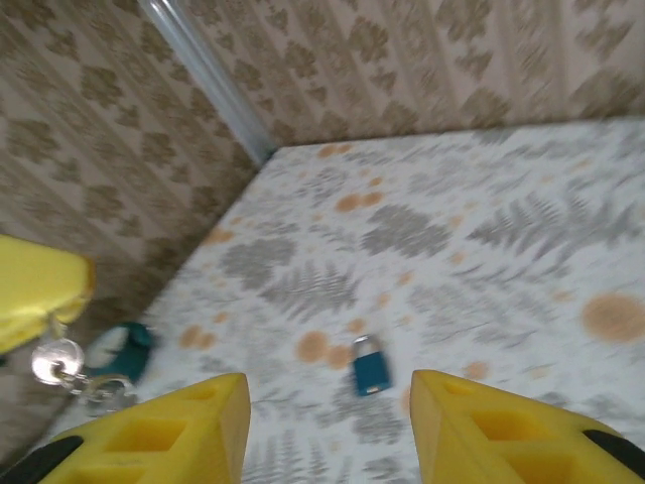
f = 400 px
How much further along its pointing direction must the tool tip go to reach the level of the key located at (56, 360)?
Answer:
Approximately 5.4 cm.
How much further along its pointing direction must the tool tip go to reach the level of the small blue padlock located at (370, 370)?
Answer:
That'd be 22.3 cm.
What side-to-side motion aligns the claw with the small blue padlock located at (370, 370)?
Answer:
4.4 cm to the right, more or less.
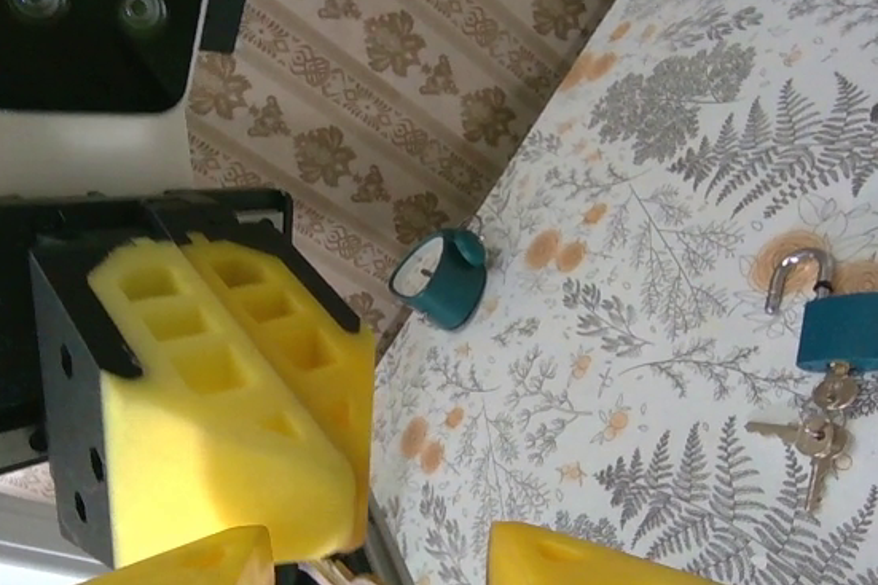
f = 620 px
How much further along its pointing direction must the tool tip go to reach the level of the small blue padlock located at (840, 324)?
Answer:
Approximately 18.8 cm.
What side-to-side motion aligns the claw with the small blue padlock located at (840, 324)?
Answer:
21.9 cm to the right, more or less.
